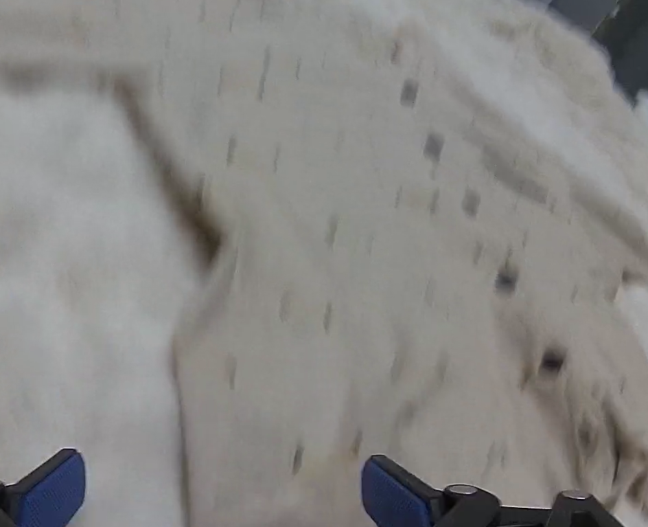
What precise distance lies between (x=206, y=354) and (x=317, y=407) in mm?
62

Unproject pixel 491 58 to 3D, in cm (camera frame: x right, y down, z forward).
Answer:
(36.1, -42.9, 97.1)

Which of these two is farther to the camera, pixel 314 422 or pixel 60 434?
pixel 314 422

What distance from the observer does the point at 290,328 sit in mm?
269

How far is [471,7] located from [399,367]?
4.242 feet

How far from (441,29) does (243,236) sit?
81.2 cm

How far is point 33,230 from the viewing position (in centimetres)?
22.0

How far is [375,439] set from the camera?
10.02 inches

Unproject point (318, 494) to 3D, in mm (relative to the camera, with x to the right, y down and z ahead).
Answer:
(0, 105, 218)

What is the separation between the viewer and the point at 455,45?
0.884 metres

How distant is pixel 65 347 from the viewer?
0.640ft

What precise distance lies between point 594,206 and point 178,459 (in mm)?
753

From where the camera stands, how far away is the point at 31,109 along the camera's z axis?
0.268 metres

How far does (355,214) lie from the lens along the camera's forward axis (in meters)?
0.363

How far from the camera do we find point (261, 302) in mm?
269

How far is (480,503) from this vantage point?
9.2 cm

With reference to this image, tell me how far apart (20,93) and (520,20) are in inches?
60.05

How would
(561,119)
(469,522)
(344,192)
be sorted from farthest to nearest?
(561,119) → (344,192) → (469,522)

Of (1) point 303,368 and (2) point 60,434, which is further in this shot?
(1) point 303,368

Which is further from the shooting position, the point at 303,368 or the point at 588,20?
the point at 588,20

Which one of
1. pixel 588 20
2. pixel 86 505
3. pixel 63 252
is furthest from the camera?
pixel 588 20

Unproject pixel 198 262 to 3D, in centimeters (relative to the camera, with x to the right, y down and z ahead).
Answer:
(-6.5, -0.1, 26.3)

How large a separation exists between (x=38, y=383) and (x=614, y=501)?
40.3 centimetres
